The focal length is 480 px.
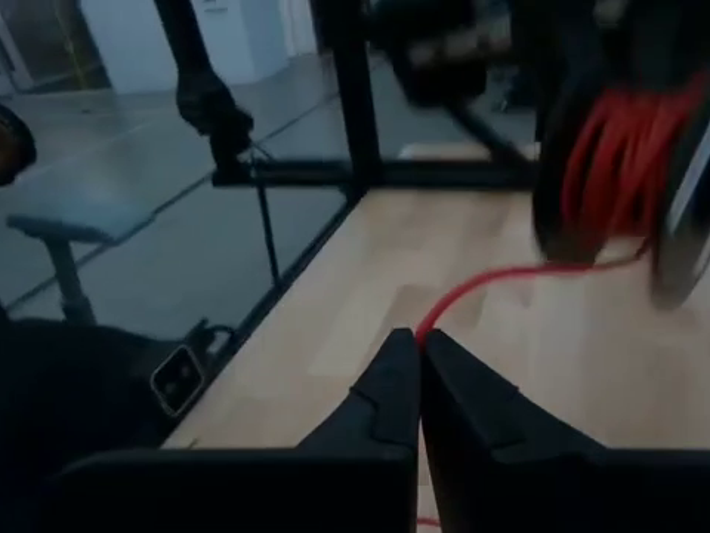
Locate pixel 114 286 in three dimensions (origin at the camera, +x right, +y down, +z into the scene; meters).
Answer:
(-1.035, 0.086, 2.106)

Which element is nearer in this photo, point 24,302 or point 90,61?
point 24,302

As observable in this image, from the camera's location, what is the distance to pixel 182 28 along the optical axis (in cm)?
67.1

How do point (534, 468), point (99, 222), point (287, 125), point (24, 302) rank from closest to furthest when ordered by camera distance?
point (534, 468) → point (99, 222) → point (24, 302) → point (287, 125)

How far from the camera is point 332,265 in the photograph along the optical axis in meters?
0.54

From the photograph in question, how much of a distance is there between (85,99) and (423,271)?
20.617ft

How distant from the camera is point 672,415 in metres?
0.31

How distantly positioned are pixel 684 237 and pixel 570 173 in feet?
0.10

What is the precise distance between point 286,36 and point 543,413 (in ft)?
18.97

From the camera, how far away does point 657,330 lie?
14.96 inches

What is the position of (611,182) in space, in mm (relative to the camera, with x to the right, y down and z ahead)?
(67, -22, 123)

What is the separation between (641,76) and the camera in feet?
0.51

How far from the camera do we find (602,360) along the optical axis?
362 millimetres

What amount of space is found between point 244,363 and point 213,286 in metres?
1.62

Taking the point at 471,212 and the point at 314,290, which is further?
the point at 471,212

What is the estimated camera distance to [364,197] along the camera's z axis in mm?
689

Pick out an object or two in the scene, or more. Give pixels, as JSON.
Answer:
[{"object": "red wire", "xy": [432, 317]}]

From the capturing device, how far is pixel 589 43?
6.66 inches
